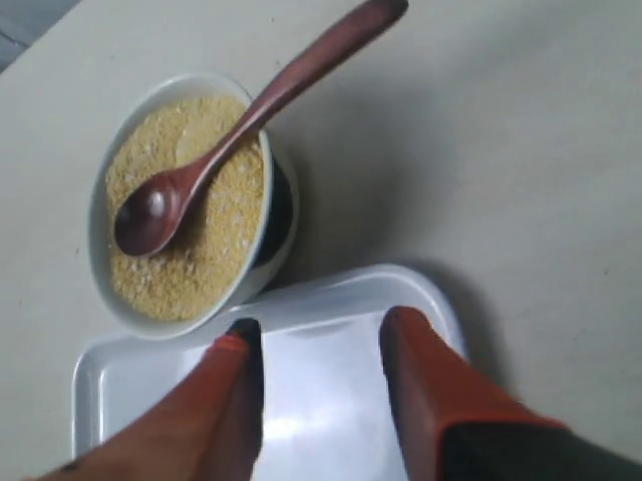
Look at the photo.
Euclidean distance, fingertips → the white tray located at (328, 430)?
11.3 centimetres
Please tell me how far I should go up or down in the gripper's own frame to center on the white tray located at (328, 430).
8.8 centimetres down
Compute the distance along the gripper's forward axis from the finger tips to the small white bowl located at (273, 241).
8.8 centimetres
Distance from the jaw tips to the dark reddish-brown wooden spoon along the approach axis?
12.3 centimetres
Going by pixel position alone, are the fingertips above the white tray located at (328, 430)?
yes
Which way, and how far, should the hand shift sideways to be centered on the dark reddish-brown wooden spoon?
8.1 centimetres to the left
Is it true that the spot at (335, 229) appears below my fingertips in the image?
no
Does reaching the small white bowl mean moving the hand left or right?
left
